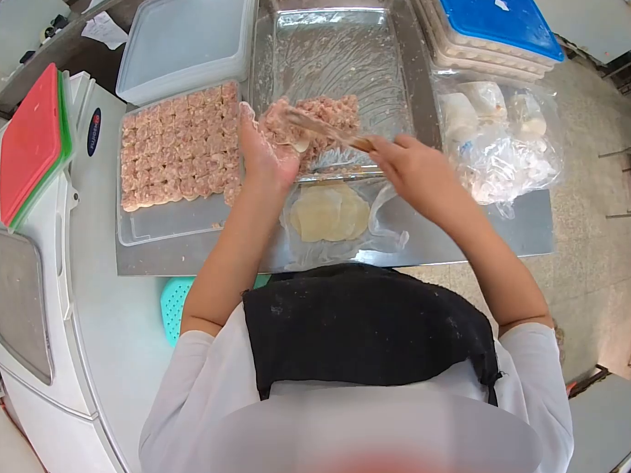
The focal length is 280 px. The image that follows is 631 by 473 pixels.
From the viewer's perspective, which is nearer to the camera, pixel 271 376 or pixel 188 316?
pixel 271 376

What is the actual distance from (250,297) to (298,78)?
17.78 inches

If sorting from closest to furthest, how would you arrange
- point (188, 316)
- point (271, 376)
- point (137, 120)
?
point (271, 376) < point (188, 316) < point (137, 120)

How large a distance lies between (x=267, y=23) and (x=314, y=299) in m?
0.572

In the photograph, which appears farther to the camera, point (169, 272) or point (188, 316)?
point (169, 272)

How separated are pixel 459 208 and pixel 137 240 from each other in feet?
1.955

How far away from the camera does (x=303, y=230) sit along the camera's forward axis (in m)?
0.504

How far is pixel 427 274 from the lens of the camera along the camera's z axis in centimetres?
127.9

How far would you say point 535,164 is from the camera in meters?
0.429

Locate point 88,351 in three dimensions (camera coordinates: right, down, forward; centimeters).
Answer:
(-57.8, 27.8, 49.1)

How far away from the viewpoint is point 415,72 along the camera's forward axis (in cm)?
46.1

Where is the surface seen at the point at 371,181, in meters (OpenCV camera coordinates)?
(0.101, -0.101, 0.503)

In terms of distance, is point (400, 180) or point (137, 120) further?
point (137, 120)

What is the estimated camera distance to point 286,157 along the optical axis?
37.0 cm

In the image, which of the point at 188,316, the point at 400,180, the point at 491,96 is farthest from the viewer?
the point at 491,96

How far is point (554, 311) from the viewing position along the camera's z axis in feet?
3.988

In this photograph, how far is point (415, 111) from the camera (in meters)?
0.479

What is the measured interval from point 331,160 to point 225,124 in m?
0.215

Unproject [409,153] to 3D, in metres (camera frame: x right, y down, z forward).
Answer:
(0.101, -0.091, 0.285)

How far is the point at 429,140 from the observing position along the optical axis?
0.456 metres

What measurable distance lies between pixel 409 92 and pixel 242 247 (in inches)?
17.25

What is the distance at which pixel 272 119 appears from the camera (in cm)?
35.7

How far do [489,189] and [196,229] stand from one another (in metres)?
0.568
